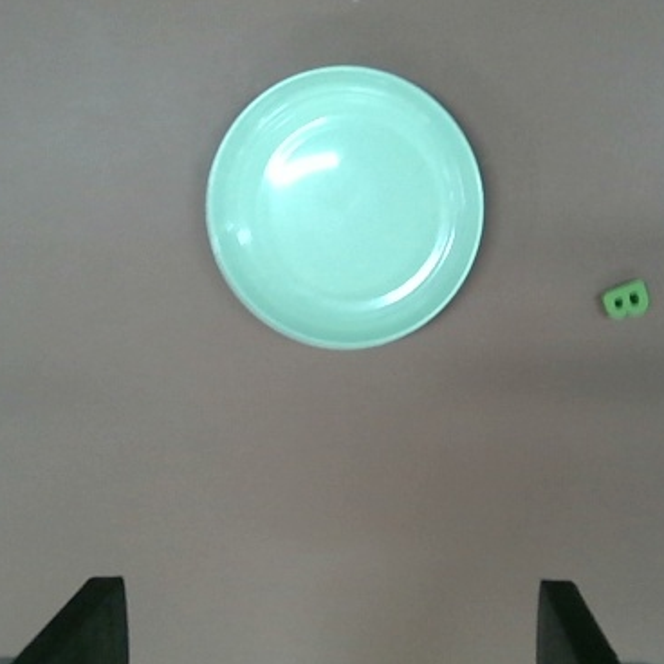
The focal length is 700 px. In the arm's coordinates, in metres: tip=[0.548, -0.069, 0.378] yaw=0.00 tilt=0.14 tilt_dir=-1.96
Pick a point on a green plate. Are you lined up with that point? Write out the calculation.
Green plate: at (343, 201)
Where the gripper would land: (387, 331)
Error right in the image ≈ -0.031 m
Error up in the image ≈ 0.097 m
Image right, in the arm's axes = (cos(yaw), sin(yaw)) = (cos(0.00), sin(0.00)) = (1.000, 0.000)
Image up, in the arm's axes = (-sin(yaw), cos(yaw)) = (0.000, 1.000)
Move = error right × image right + error up × image up = -0.031 × (1.000, 0.000) + 0.097 × (0.000, 1.000) = (-0.031, 0.097) m
Goal = tip + move = (0.548, -0.069) + (-0.031, 0.097) = (0.517, 0.028) m
Length of the move = √((-0.031)² + 0.097²) = 0.102 m
Lined up (within 0.02 m)? 0.102 ≥ 0.02, so no
